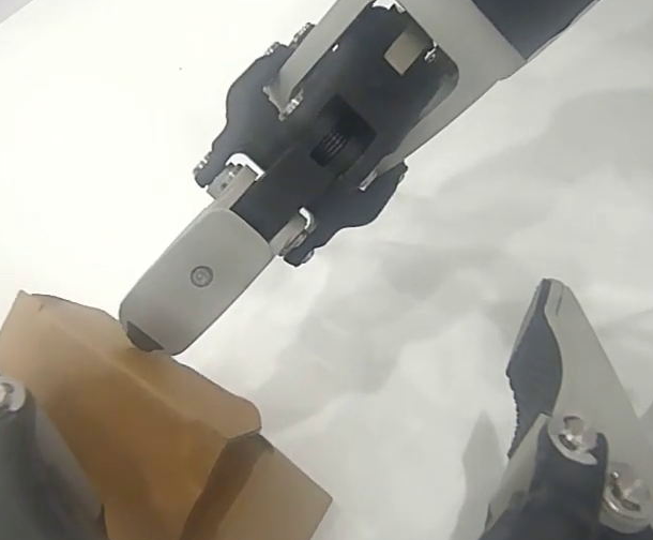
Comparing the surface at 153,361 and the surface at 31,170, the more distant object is the surface at 31,170.
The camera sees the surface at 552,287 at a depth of 11.9 cm.
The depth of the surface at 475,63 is 11.3 cm.
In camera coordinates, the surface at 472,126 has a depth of 27.5 cm.
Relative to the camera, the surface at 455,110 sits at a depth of 11.9 cm.
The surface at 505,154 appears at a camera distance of 26.1 cm.
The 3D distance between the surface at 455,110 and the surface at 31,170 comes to 32.4 cm.
